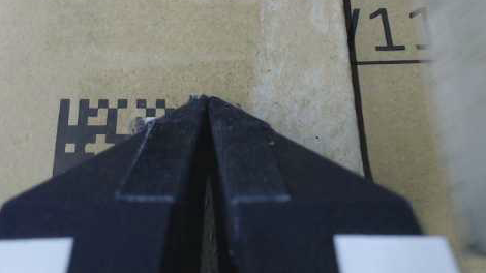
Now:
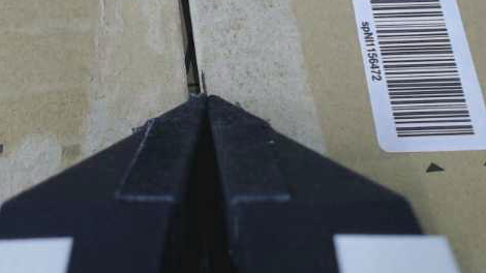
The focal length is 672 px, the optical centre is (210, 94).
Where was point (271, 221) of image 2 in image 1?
on the gripper
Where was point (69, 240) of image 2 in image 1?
on the gripper
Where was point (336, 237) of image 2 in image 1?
on the gripper
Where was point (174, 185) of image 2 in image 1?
on the gripper
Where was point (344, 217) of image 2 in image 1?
on the gripper
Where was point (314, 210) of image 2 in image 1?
on the gripper
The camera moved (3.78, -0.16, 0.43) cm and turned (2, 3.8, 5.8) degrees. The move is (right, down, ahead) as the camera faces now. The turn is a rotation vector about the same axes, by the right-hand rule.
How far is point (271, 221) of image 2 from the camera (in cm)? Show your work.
In image 1: it moves with the camera, so can't triangulate
Depth ≈ 8.9 cm
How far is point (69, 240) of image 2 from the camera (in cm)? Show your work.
In image 1: it moves with the camera, so can't triangulate
Depth ≈ 8.5 cm
